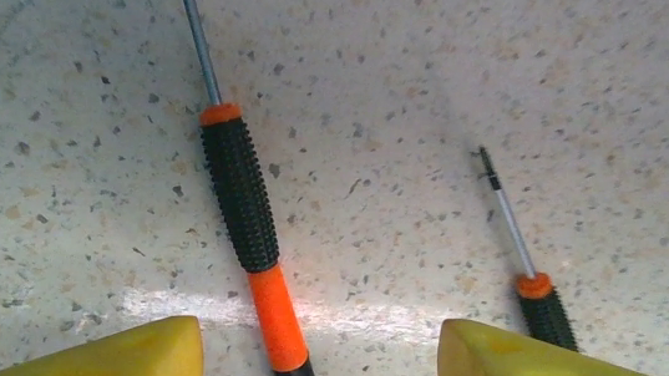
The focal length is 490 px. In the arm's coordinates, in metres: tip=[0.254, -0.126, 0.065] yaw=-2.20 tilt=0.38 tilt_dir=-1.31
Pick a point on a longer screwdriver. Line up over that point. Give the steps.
Longer screwdriver: pixel (239, 184)
Where the gripper would land: (280, 260)
Offset right in the picture ~ -0.011 m
Offset up in the picture ~ 0.023 m
Picture right, in the arm's axes = (cos(yaw), sin(yaw)) = (cos(-2.20), sin(-2.20)) = (-0.589, -0.808)
Picture up, in the arm's axes = (-sin(yaw), cos(yaw)) = (0.808, -0.589)
Move = offset right * picture right + offset up * picture up = -0.011 * (-0.589, -0.808) + 0.023 * (0.808, -0.589) = (0.025, -0.005) m
Target = tip + move = (0.254, -0.126) + (0.025, -0.005) = (0.279, -0.131) m
Distance to move = sqrt(0.025**2 + (-0.005)**2) = 0.025 m
Lined up to begin with (within 0.02 m)? 0.025 >= 0.02, so no
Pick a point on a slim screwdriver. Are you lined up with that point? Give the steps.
Slim screwdriver: pixel (541, 304)
Where the gripper would land: (280, 260)
Offset right in the picture ~ 0.085 m
Offset up in the picture ~ -0.022 m
Picture right, in the arm's axes = (cos(yaw), sin(yaw)) = (cos(-2.20), sin(-2.20)) = (-0.589, -0.808)
Picture up, in the arm's axes = (-sin(yaw), cos(yaw)) = (0.808, -0.589)
Move = offset right * picture right + offset up * picture up = 0.085 * (-0.589, -0.808) + (-0.022) * (0.808, -0.589) = (-0.068, -0.056) m
Target = tip + move = (0.254, -0.126) + (-0.068, -0.056) = (0.186, -0.182) m
Distance to move = sqrt((-0.068)**2 + (-0.056)**2) = 0.088 m
Lined up (within 0.02 m)? 0.088 >= 0.02, so no
